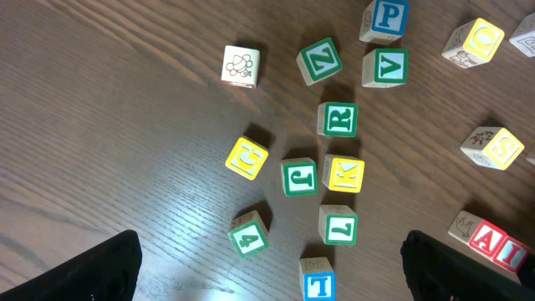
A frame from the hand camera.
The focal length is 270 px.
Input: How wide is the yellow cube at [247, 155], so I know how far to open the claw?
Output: 0.03 m
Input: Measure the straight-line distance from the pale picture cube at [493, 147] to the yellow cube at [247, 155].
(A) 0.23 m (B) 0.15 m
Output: A
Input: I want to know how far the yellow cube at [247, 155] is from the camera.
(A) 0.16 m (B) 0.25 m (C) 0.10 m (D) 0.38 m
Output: B
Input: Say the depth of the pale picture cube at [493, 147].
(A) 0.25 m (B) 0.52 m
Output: A
